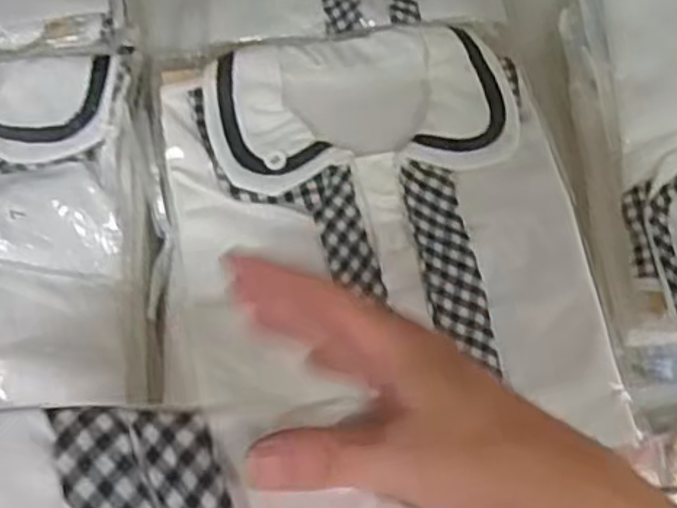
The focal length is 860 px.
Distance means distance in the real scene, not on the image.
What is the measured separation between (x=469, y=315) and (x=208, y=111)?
0.199 m

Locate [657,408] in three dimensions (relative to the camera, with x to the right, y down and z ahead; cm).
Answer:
(20.4, 9.9, 54.5)

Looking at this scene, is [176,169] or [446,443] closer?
[446,443]

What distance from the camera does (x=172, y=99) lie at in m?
0.526

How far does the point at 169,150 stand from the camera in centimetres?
51.9

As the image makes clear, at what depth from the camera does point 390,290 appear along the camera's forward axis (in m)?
0.467

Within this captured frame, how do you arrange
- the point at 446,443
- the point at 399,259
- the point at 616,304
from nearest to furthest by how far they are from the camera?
the point at 446,443 < the point at 399,259 < the point at 616,304

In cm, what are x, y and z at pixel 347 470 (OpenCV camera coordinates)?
(0.3, 7.3, 28.9)

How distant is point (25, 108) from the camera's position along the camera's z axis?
52.3cm

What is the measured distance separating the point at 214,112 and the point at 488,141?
0.544ft

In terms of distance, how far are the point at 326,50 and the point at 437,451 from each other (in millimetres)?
319

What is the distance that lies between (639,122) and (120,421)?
0.399m

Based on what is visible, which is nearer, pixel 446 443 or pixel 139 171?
pixel 446 443

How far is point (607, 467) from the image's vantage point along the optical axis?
1.023 ft

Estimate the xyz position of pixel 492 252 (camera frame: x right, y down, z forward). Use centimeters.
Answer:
(8.7, -0.1, 48.2)

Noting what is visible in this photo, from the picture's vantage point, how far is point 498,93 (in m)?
0.534

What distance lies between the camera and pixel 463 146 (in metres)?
0.512

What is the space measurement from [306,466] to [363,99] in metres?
0.292

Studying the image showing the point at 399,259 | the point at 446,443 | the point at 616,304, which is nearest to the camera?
the point at 446,443

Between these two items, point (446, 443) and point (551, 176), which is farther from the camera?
point (551, 176)

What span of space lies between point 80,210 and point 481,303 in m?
0.236

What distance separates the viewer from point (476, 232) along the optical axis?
48.7cm

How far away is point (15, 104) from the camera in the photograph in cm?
52.4
